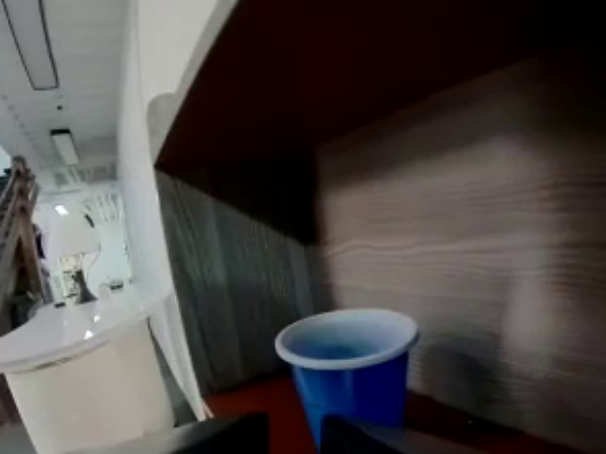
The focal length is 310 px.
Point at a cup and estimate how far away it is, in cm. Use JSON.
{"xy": [346, 368], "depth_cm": 13.4}
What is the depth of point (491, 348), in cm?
16.5
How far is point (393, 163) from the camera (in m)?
0.20
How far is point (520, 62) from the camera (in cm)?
11.8
